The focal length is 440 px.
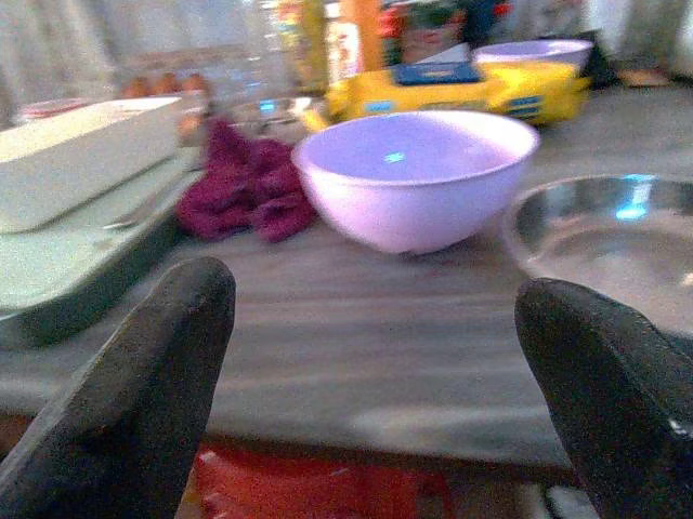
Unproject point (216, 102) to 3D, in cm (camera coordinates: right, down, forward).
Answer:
(-21.8, -25.5, 71.1)

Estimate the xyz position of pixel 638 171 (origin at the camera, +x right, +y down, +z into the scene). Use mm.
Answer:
(220, -67, 334)

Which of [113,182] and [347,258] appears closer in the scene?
[347,258]

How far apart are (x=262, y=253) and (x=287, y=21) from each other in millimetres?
505

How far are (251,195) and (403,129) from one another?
0.119 m

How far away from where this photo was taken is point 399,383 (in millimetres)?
185

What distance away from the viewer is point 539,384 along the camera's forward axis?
0.092 meters

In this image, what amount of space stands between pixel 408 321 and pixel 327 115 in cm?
29.0

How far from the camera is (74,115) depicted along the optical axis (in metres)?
0.419

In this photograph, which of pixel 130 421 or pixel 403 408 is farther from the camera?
pixel 403 408

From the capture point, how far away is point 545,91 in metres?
0.411

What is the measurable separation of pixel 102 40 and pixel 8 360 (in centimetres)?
72.7

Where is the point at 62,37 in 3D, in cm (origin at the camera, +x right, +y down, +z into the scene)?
(-50.0, -38.6, 75.8)

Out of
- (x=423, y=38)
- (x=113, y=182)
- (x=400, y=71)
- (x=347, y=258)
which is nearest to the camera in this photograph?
(x=347, y=258)

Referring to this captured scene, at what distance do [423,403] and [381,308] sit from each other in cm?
6.2

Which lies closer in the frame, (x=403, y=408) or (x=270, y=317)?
(x=403, y=408)

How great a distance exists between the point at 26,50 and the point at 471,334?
94.1 centimetres

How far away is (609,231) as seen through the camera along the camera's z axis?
0.798 ft

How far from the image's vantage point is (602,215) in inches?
9.88

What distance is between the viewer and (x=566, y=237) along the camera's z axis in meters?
0.246

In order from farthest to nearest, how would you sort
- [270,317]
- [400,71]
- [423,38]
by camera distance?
1. [423,38]
2. [400,71]
3. [270,317]

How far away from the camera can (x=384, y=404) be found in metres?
0.176

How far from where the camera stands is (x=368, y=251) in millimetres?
274
